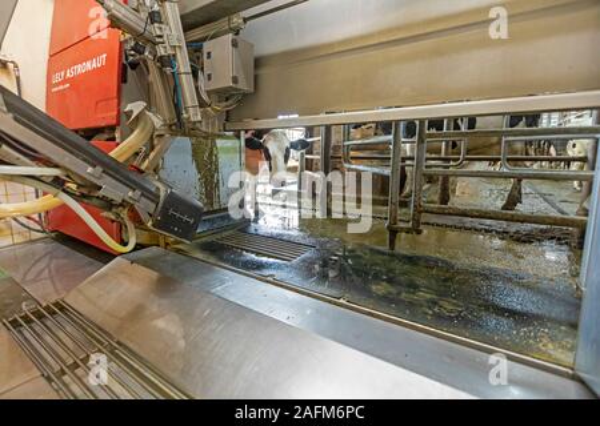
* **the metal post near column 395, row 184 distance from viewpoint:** 7 feet
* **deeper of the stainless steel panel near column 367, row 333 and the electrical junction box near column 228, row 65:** the electrical junction box
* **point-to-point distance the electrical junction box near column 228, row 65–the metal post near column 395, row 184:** 4 feet
